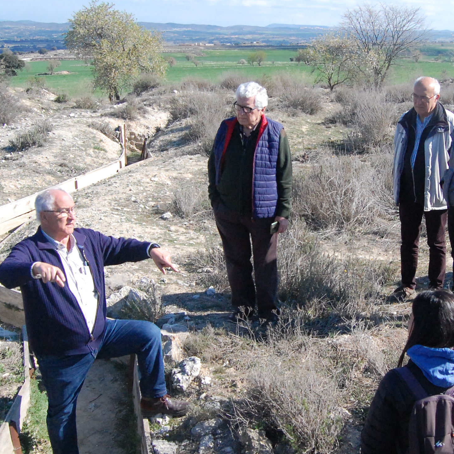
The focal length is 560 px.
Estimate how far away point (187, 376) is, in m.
3.908
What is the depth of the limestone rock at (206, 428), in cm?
347.7
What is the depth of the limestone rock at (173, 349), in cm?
418.4
